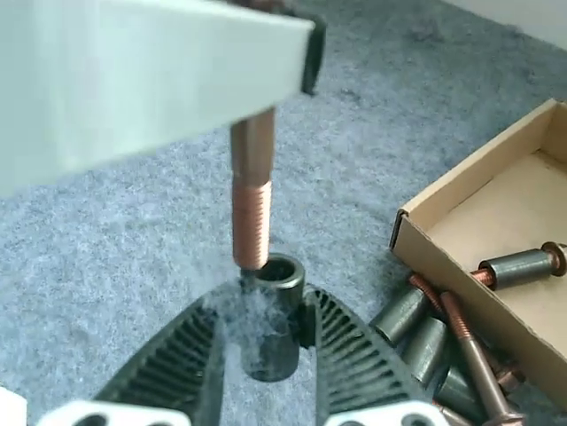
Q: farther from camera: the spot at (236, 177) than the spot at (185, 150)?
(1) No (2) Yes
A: (1)
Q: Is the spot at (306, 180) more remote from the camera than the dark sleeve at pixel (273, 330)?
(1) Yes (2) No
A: (1)
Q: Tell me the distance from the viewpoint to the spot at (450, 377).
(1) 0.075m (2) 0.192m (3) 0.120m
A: (2)
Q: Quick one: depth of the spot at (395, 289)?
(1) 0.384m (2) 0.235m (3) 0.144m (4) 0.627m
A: (2)
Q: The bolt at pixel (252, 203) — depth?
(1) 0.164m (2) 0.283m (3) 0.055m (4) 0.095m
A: (4)
